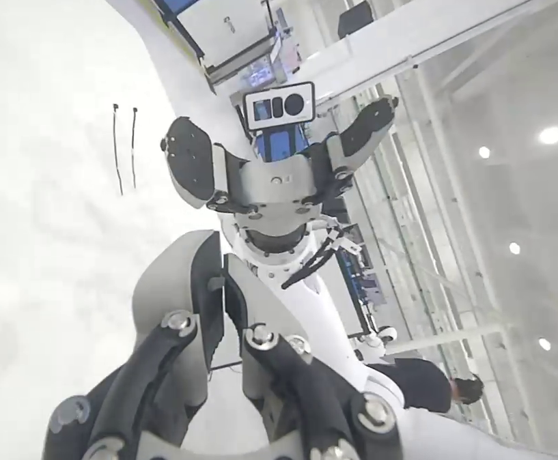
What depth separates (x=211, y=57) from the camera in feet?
12.59

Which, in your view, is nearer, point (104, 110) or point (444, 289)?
point (104, 110)

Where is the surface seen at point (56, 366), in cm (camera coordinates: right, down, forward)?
(-15.6, 9.6, 18.7)

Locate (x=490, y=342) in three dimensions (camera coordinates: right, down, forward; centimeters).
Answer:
(286.4, 155.4, 472.9)

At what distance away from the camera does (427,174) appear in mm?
4821

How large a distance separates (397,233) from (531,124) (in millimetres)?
2100

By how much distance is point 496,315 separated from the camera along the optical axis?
4647 millimetres

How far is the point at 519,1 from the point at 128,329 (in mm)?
3310

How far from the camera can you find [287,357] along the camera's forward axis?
0.08 m

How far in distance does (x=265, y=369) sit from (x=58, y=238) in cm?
24.2

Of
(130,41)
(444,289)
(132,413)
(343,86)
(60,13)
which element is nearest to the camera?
(132,413)

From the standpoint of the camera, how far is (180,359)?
0.08m

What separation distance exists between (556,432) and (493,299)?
5.745 feet

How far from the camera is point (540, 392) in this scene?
4.32 metres

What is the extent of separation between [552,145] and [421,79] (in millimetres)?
1924

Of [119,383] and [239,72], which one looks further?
[239,72]

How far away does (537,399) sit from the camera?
438.1 cm

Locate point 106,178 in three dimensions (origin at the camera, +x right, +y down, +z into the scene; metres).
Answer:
(-0.199, -0.061, 0.335)

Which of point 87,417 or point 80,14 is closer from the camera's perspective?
point 87,417

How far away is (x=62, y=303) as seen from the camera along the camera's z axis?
21.3cm

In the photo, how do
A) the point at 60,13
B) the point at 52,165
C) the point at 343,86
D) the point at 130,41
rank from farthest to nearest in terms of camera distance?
the point at 343,86 > the point at 130,41 > the point at 60,13 > the point at 52,165

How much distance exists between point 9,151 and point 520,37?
4170 mm

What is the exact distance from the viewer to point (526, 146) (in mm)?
3559
